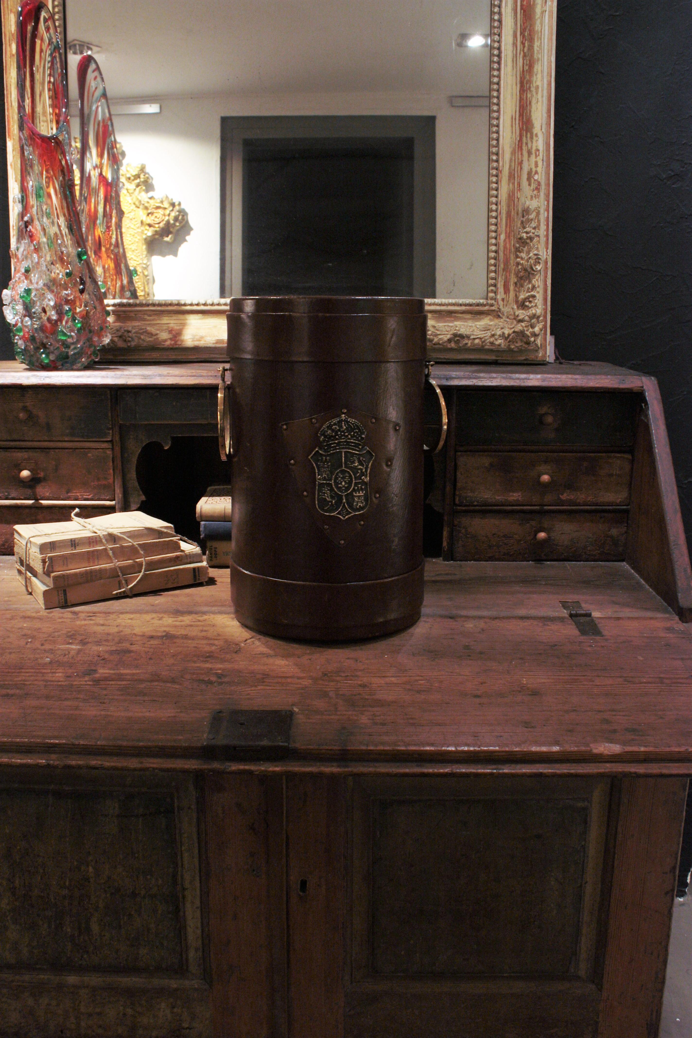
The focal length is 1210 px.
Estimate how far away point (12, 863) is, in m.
1.507
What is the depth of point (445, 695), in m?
1.419
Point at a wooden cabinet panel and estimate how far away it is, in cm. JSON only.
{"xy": [476, 886], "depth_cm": 150.3}
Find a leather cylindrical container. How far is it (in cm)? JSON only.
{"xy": [328, 465], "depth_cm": 152.0}
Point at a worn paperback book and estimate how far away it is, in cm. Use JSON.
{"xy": [110, 585], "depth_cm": 171.5}
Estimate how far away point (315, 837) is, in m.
1.454
